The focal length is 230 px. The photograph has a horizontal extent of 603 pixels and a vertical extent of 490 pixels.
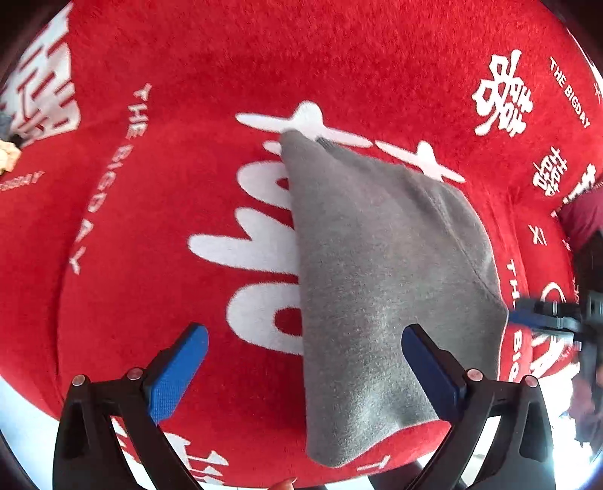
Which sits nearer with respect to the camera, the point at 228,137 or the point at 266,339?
the point at 266,339

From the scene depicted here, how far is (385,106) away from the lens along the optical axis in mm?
259

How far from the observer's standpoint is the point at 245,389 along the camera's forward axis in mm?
154

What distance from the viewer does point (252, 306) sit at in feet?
0.580

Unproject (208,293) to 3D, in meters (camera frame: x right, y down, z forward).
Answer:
(-0.075, 0.032, 0.174)

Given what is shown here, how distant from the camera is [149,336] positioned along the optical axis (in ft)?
0.498

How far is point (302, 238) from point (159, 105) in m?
0.269

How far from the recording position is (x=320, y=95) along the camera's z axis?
0.245 meters

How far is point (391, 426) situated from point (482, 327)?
0.122 meters

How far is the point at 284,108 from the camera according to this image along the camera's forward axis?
9.97 inches

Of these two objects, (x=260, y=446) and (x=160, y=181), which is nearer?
(x=260, y=446)

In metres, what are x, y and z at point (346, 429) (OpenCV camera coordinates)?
(0.029, 0.115, 0.118)

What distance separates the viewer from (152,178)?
0.668 feet

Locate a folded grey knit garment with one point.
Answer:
(377,271)

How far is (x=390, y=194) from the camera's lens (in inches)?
7.93

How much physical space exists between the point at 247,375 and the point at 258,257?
0.317 ft

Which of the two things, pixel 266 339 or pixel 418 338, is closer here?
pixel 418 338

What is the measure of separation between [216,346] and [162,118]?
0.289 metres
